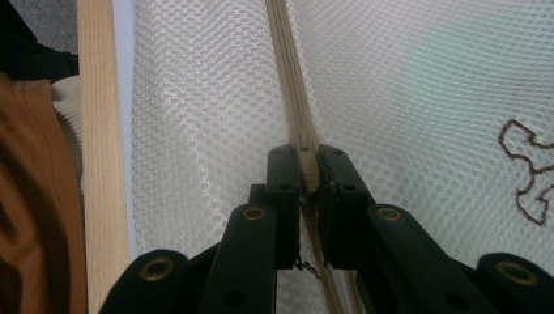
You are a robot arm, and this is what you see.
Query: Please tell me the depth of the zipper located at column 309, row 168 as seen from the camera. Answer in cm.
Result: Depth: 10 centimetres.
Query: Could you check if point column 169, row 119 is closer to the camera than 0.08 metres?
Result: no
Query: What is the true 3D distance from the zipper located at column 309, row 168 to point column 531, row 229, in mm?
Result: I'd say 102 millimetres.
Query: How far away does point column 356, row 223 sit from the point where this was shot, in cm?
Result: Its depth is about 7 centimetres.
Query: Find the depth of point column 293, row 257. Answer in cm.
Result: It's about 8 centimetres away.
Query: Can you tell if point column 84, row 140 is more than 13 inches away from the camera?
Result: no
